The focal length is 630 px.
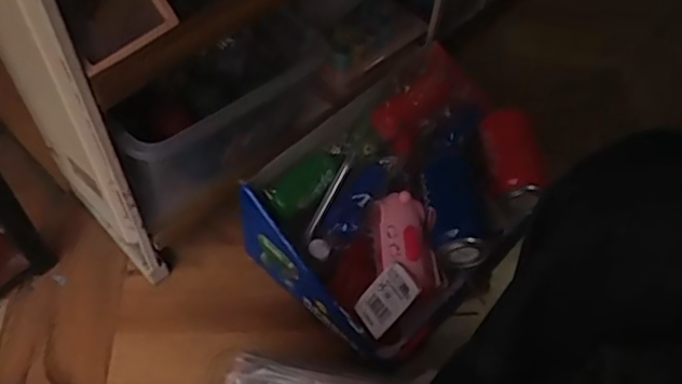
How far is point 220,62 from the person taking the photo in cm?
75.9

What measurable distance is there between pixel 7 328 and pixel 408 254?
464 millimetres

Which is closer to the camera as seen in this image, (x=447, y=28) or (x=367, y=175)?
(x=367, y=175)

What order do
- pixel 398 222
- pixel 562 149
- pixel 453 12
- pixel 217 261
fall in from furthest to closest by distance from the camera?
1. pixel 562 149
2. pixel 453 12
3. pixel 217 261
4. pixel 398 222

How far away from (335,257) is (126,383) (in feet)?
0.881

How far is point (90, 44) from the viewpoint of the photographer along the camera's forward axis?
0.478 m

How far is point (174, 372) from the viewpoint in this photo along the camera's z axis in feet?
2.300

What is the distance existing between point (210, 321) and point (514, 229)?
37.5cm

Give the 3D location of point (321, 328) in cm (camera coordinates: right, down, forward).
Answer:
(-2.3, 15.6, 71.8)

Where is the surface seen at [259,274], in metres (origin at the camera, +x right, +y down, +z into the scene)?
(-0.100, 0.101, 0.771)

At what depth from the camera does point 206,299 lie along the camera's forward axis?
75.2 centimetres

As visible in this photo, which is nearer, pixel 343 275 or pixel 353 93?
pixel 343 275

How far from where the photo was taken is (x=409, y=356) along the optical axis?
68.8 centimetres

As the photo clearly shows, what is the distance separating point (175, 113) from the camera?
74.4 cm

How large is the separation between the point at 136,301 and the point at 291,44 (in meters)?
0.353

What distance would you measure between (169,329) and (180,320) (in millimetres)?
15

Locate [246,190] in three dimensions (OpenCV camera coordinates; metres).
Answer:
(-0.100, -0.002, 0.667)

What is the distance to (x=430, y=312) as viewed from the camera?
724 mm

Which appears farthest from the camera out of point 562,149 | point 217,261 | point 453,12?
point 562,149

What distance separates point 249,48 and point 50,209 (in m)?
0.324

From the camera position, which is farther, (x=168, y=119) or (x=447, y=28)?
(x=447, y=28)

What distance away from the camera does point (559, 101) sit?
3.128ft

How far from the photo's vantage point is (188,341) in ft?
2.356
